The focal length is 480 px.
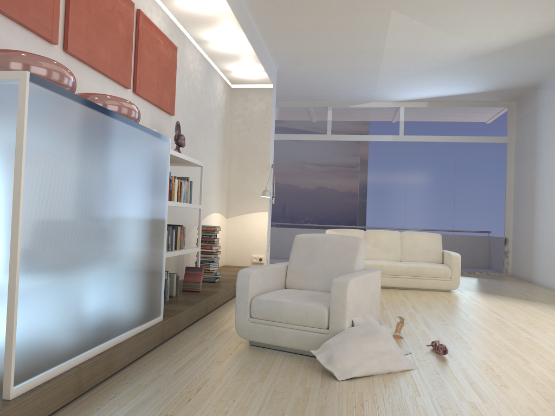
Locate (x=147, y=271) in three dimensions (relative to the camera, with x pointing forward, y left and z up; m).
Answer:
(3.36, 0.91, -0.44)

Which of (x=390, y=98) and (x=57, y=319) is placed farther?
(x=390, y=98)

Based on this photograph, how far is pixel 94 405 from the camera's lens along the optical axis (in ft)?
7.89

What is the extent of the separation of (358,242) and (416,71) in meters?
5.26

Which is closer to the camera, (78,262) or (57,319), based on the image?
(57,319)

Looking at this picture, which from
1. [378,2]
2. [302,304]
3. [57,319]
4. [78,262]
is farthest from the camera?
[378,2]

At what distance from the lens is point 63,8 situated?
3.41 m

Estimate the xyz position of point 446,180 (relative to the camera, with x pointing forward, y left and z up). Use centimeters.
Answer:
(1012, -355, 59)

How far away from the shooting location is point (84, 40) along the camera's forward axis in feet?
11.9

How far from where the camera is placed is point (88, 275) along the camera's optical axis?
2595 mm

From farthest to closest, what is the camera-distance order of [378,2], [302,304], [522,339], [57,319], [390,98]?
[390,98] > [378,2] > [522,339] > [302,304] > [57,319]

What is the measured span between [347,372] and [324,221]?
13.7 meters

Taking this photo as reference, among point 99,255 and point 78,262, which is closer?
point 78,262

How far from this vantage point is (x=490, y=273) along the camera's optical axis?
32.5 feet

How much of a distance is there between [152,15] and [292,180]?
11184mm

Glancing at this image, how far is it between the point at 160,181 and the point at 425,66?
591 centimetres

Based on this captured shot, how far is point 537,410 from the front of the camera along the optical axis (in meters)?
2.56

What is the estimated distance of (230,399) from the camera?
2.55 meters

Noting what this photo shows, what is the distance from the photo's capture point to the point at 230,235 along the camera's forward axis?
8104 mm

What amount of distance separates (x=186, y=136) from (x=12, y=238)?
4137 mm

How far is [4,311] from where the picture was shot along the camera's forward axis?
2039 millimetres

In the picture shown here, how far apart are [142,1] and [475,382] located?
14.2 feet

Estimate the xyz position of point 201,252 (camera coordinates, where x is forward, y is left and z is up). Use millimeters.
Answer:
(5945, 935, -553)
